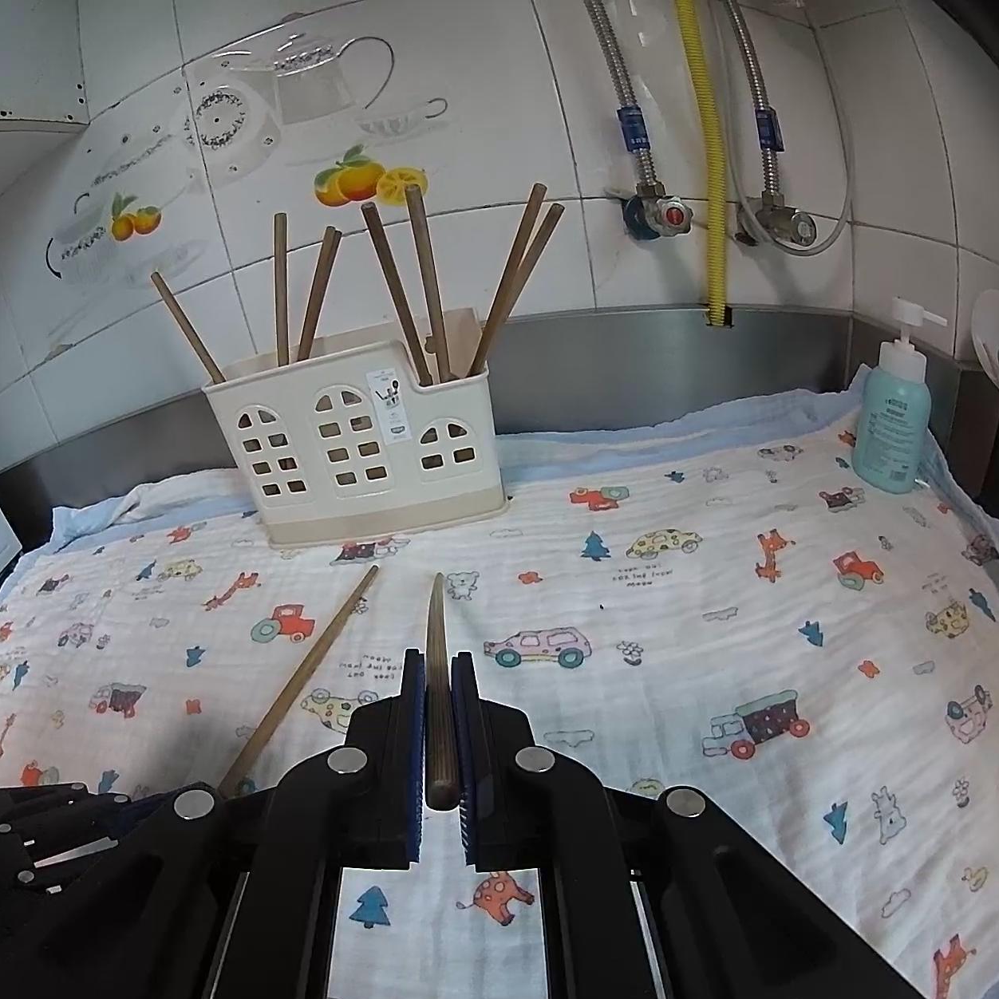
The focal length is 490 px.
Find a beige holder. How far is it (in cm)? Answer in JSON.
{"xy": [354, 452], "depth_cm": 32.6}
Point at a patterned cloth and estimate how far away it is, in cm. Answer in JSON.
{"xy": [758, 628], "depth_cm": 22.0}
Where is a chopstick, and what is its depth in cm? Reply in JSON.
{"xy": [323, 642], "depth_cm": 28.0}
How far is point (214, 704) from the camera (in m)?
0.26
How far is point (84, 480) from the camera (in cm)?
50.7
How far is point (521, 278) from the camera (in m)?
0.25
